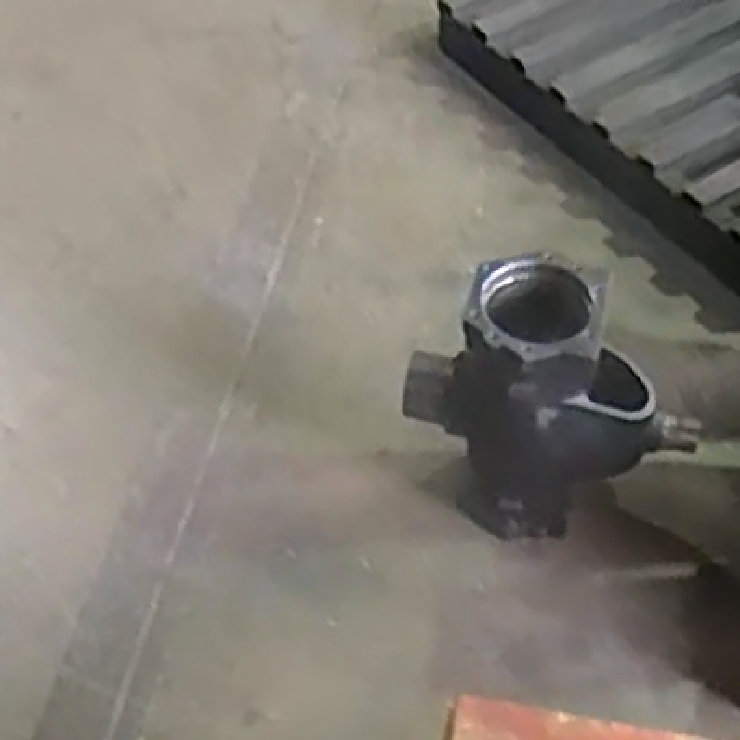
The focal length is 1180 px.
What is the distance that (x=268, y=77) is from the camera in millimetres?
2514

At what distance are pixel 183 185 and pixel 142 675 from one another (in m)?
1.066

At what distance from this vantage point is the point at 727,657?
1.649m

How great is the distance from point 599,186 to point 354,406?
0.679 m

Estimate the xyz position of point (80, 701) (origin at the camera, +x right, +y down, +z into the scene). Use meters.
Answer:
(-0.402, 0.465, 1.673)

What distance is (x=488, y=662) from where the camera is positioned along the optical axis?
1.696 meters

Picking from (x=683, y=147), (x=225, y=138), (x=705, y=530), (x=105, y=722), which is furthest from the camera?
(x=225, y=138)

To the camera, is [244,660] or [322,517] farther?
[322,517]

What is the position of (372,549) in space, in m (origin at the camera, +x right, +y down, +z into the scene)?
(0.004, 0.281, 1.850)

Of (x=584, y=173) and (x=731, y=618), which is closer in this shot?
(x=731, y=618)

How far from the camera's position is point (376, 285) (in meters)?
2.146

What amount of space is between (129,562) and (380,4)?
4.223 feet

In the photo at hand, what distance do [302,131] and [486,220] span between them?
41.5cm

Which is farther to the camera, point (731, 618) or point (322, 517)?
point (322, 517)

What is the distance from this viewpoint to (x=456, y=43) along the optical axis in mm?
2470

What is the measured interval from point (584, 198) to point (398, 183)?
0.359m

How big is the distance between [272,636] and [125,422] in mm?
513

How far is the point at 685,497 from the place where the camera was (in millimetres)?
1827

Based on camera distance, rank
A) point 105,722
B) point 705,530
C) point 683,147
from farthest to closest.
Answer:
point 683,147
point 705,530
point 105,722

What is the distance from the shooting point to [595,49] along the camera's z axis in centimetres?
241.9

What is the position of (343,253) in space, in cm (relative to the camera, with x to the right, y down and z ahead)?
(-4.3, -20.4, 221.0)

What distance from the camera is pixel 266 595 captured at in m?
1.803

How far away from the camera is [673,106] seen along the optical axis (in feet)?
7.608
